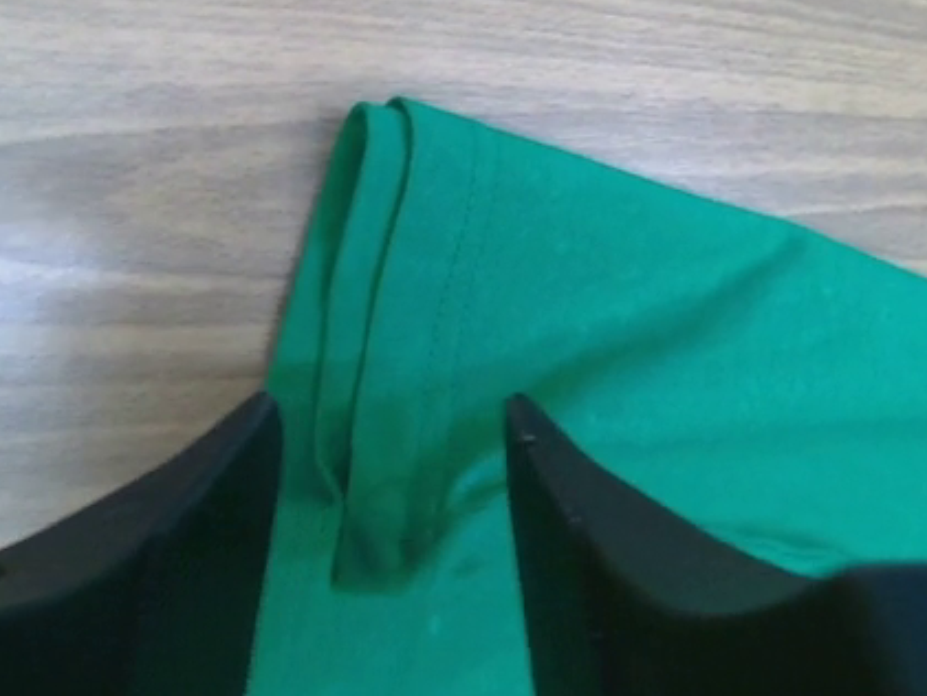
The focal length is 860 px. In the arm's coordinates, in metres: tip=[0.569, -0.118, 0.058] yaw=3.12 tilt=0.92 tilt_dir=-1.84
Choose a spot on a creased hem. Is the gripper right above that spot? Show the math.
Creased hem: at (375, 428)
Going straight down, the gripper lands at: (356, 385)
Gap right in the image ≈ 0.003 m
Gap up in the image ≈ -0.009 m
Image right, in the arm's axes = (cos(yaw), sin(yaw)) = (cos(3.12), sin(3.12)) = (-1.000, 0.022)
Image up, in the arm's axes = (-sin(yaw), cos(yaw)) = (-0.022, -1.000)
Move = gap right × image right + gap up × image up = 0.003 × (-1.000, 0.022) + (-0.009) × (-0.022, -1.000) = (-0.003, 0.009) m
Target = tip + move = (0.569, -0.118) + (-0.003, 0.009) = (0.566, -0.109) m
Length of the move = √((-0.003)² + 0.009²) = 0.009 m
Lined up (within 0.02 m)? 0.009 < 0.02, so yes
